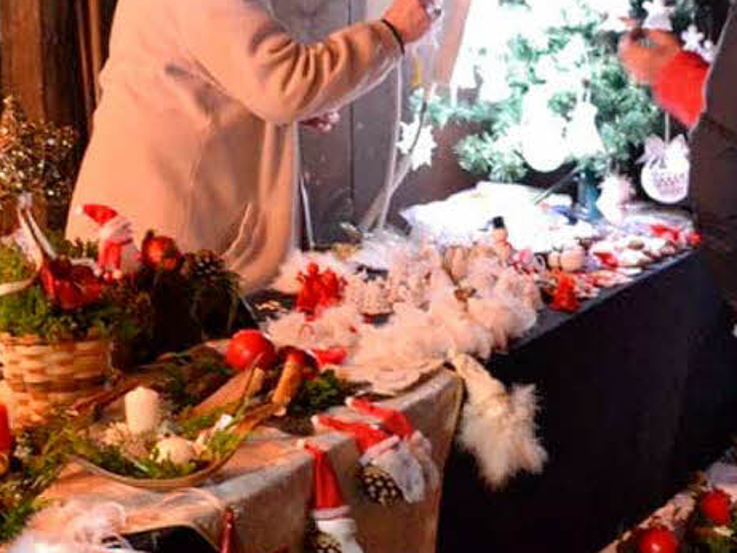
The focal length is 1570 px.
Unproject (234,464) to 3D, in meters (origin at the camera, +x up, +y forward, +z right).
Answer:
(-0.25, 2.13, -0.18)

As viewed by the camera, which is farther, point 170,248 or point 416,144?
point 416,144

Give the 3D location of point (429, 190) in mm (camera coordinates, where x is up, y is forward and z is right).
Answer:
(266, 4862, 188)

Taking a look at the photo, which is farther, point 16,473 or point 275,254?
point 275,254

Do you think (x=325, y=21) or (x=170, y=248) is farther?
(x=325, y=21)

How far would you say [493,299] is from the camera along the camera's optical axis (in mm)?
2733

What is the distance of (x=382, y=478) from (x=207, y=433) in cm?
28

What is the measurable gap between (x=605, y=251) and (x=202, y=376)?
126 cm

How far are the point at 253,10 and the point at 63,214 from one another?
2.17 meters

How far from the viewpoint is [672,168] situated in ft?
12.8

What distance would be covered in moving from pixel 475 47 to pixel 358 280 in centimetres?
124

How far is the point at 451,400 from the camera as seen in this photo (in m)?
2.52

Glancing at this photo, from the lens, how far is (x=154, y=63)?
3011 mm

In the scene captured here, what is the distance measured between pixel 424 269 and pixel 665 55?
0.60 m

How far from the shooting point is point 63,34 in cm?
497

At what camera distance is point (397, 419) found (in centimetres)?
231

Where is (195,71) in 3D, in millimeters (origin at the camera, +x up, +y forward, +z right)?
(395, 3007, -332)

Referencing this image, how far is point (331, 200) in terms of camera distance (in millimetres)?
4982

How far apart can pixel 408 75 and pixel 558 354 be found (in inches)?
79.6

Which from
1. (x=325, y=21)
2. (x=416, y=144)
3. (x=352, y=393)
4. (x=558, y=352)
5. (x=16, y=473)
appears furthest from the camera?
(x=325, y=21)

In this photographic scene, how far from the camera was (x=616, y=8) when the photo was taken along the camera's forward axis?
378cm

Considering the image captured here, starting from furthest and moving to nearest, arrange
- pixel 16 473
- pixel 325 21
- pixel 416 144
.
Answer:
pixel 325 21
pixel 416 144
pixel 16 473

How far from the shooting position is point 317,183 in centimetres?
499
